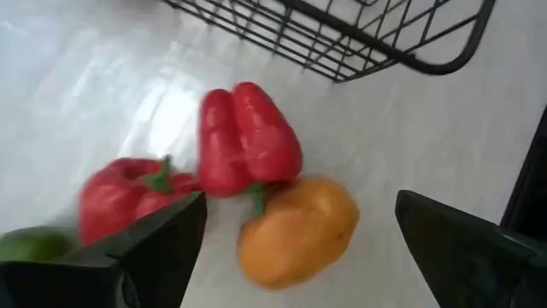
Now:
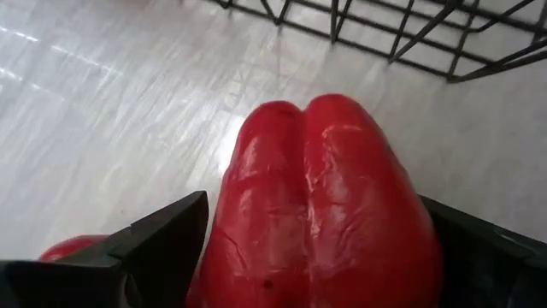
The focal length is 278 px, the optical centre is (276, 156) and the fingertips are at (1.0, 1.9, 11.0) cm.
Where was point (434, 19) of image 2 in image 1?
[328, 47]
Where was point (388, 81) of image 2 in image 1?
[303, 79]
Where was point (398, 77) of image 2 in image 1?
[309, 77]
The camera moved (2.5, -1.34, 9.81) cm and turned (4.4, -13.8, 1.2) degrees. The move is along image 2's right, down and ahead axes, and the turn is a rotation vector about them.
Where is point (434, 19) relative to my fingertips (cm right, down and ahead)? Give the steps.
Same point in image 1: (328, 47)
Lens distortion: small
Corrected for the turn = (328, 47) rotated by (-4.4, 13.8, -1.2) degrees = (397, 62)
Shift in y = 62 − 19 = 43 px
Pixels from centre = 62 − 156 = -94 px
Depth = (focal length × move down − pixels from centre × move ahead) ÷ shift = (278 × (-1.34) − (-94) × 9.81) ÷ 43 = (-372.52 − (-922.14)) ÷ 43 = 549.62 ÷ 43 = 12.8 cm
Right of the camera ≈ 7.4 cm
Down from the camera ≈ -6.4 cm
From the fingertips = (right, down, depth) − fingertips = (7.4, -6.4, 12.8) − (1.0, 1.9, 11.0) = (6.4, -8.3, 1.8) cm
Is that point where the fingertips would close? no
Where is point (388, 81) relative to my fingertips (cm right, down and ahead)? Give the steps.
Same point in image 1: (303, 79)
Lens distortion: small
Corrected for the turn = (303, 79) rotated by (-4.4, 13.8, -1.2) degrees = (371, 97)
Shift in x = 371 − 388 = -17 px
Pixels from centre = 371 − 276 = 95 px
Depth = (focal length × move right − pixels from centre × move ahead) ÷ shift = (278 × 2.5 − 95 × 9.81) ÷ (-17) = (695 − 931.95) ÷ (-17) = -236.95 ÷ (-17) = 13.9 cm
Right of the camera = (x − centre x) × depth ÷ focal length = (388 − 276) × 13.9 ÷ 278 = 5.6 cm
Down from the camera = (y − centre y) × depth ÷ focal length = (81 − 156) × 13.9 ÷ 278 = -3.8 cm
From the fingertips = (right, down, depth) − fingertips = (5.6, -3.8, 13.9) − (1.0, 1.9, 11.0) = (4.6, -5.7, 2.9) cm
Is that point where the fingertips would close? no
